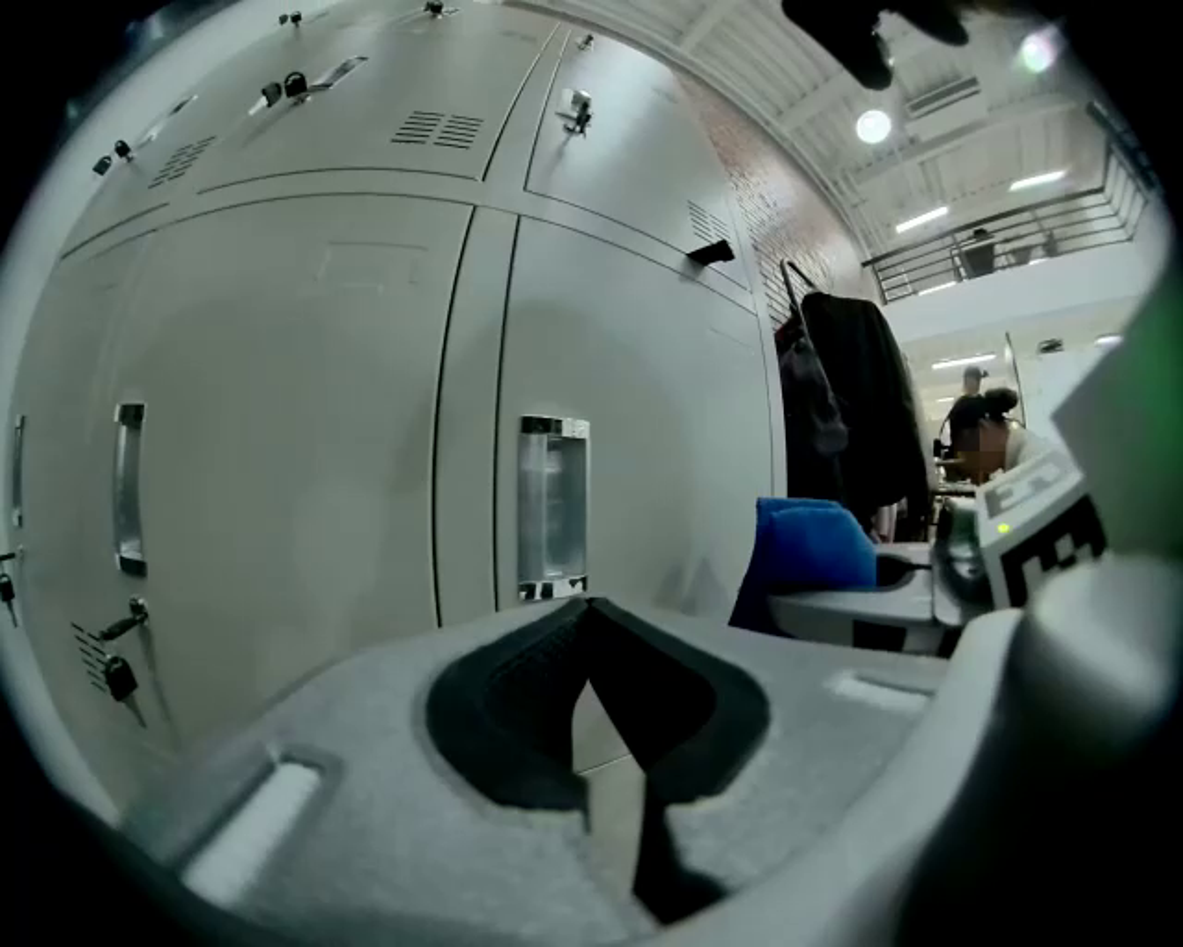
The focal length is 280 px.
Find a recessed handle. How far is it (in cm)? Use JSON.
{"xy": [551, 505], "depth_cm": 15.9}
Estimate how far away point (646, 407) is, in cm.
18.9
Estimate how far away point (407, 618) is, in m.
0.12
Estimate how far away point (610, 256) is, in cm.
18.3
